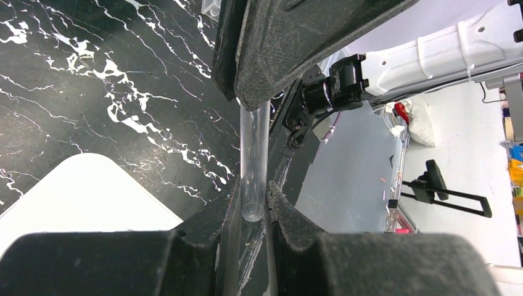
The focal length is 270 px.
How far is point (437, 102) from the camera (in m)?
2.823
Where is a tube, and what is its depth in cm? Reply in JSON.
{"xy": [255, 119], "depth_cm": 10.9}
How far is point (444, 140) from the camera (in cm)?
260.6
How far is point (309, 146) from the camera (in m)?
0.561
